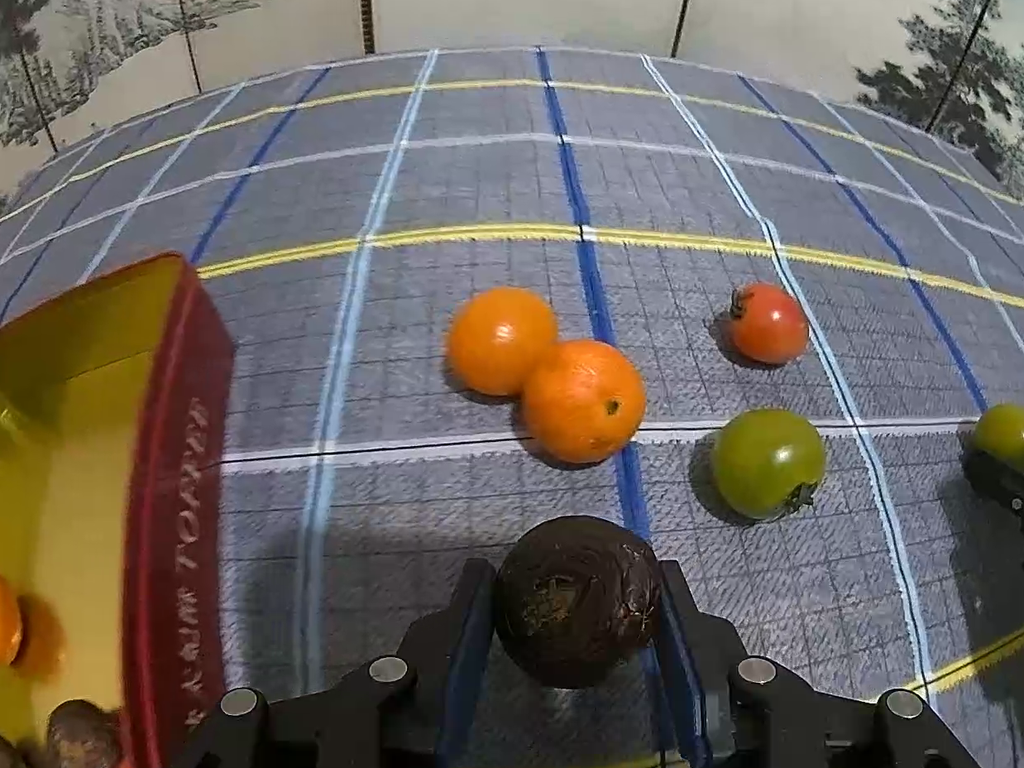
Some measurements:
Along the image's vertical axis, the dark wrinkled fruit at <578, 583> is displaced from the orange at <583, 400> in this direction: down.
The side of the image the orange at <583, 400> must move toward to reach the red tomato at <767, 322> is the right.
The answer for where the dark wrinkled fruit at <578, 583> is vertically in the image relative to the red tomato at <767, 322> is down.
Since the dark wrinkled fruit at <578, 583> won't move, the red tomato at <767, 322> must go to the left in the image to meet it.
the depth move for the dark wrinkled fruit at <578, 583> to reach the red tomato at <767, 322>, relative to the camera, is farther
